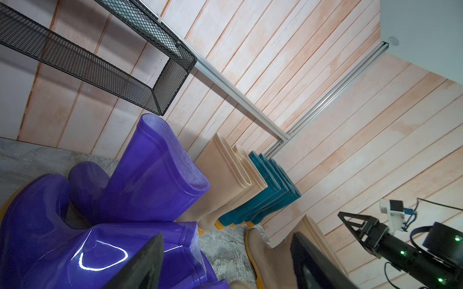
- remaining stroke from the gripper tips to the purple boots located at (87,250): 7.1 cm
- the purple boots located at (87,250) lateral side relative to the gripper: Left
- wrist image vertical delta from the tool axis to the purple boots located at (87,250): Down: 12.2 cm
